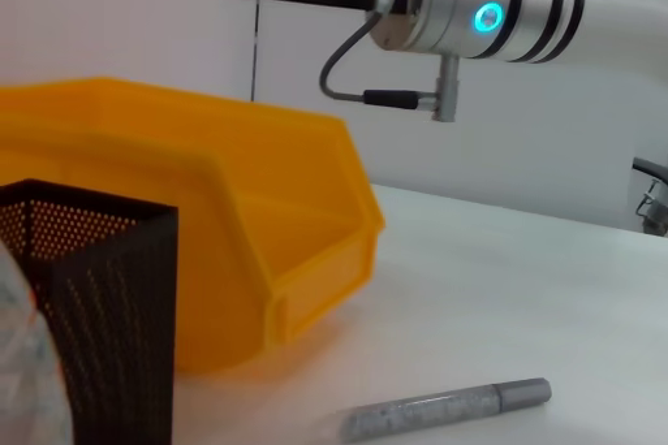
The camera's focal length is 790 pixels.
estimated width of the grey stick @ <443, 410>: 15 millimeters
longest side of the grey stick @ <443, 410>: 121 millimeters
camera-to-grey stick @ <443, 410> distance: 380 millimeters
